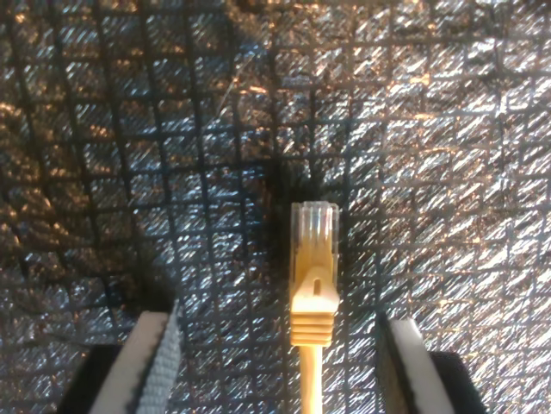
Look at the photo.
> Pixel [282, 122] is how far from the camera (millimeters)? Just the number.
124
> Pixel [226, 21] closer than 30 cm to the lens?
Yep
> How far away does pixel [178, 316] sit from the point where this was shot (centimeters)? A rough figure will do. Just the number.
14
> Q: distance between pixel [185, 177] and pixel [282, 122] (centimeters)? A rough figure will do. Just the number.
3
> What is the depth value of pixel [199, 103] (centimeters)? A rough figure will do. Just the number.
12
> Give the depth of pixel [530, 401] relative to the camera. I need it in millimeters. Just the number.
163
